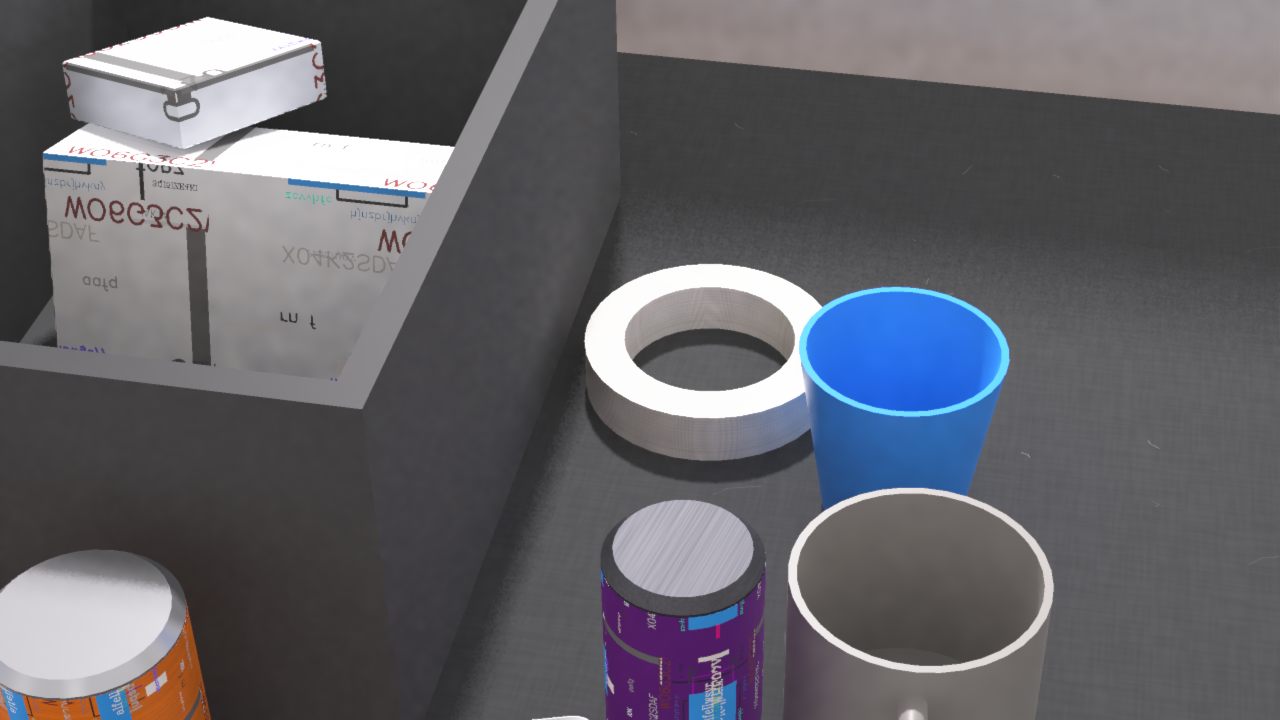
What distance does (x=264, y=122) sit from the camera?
1.075 m

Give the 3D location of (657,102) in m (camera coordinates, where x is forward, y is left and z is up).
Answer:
(1.143, -0.009, 0.139)

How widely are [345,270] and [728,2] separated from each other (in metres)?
0.408

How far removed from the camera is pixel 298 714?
77.7 cm

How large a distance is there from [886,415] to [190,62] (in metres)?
0.353

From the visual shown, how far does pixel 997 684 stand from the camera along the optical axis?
712 millimetres

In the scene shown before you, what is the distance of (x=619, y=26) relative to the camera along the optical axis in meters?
1.253

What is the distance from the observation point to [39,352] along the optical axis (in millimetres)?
702

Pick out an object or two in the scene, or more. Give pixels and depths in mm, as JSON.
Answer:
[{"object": "cup", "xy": [899, 373], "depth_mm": 887}]

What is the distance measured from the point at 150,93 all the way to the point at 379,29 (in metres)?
0.150

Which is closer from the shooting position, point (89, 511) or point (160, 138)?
point (89, 511)

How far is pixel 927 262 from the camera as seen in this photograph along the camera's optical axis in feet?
3.358

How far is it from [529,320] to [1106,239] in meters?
0.310

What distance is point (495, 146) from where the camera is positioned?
80.8 centimetres

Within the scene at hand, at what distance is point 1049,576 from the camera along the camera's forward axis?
0.734 meters

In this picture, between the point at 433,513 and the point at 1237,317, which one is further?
the point at 1237,317

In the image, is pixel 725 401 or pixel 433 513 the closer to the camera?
pixel 433 513

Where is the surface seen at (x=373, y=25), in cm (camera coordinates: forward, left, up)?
(102.6, 12.9, 16.2)
